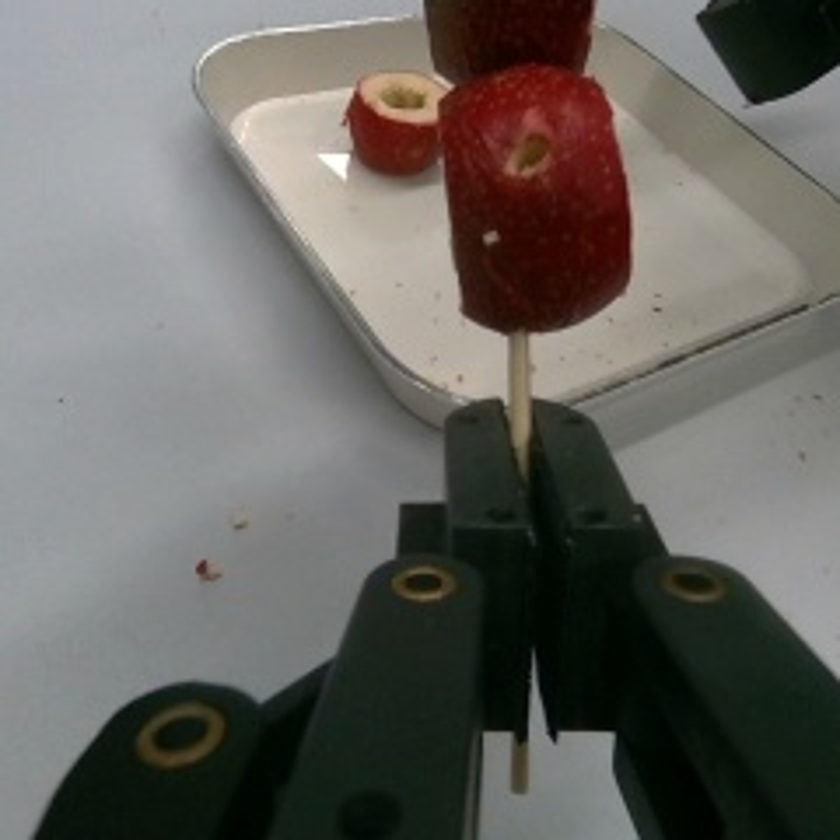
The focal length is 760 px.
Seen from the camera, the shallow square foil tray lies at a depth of 0.22 m.
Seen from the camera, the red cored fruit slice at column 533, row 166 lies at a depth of 0.08 m.
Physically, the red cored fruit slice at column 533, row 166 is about 0.03 m in length.
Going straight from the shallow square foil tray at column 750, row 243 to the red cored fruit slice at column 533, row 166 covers 0.17 m.
